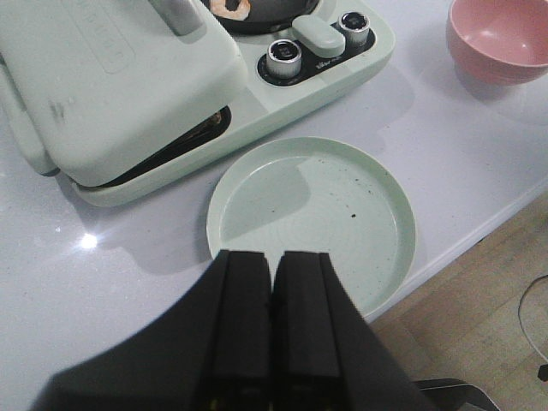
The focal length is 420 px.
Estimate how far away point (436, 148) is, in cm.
44.2
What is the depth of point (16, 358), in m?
0.329
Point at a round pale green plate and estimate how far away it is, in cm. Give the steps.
Position in the image: (312, 194)
Opposite edges: (222, 177), (413, 252)
Span in the image = √((413 - 222)² + (252 - 177)²) = 205 px
Actual span ≈ 18.3 cm
Distance from the camera = focal length · actual span / span in the image = 420 · 18.3 / 205 = 37.5 cm
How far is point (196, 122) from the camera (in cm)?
33.1
